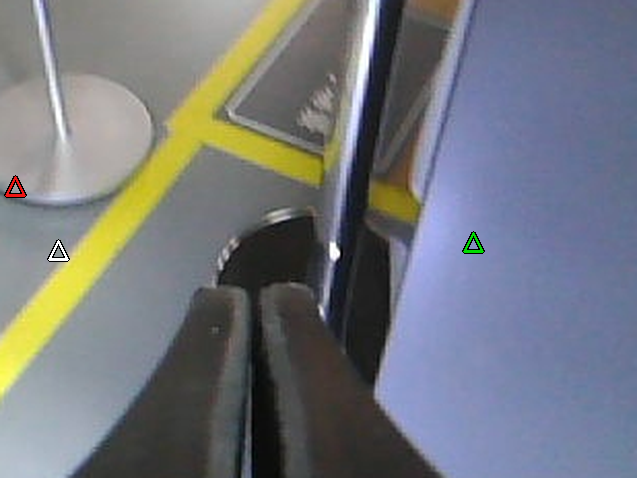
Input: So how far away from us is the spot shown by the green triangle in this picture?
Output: 0.62 m.
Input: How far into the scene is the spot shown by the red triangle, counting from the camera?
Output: 1.46 m.
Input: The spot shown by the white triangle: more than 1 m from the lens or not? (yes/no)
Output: Yes.
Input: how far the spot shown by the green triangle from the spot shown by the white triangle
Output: 0.92 m.
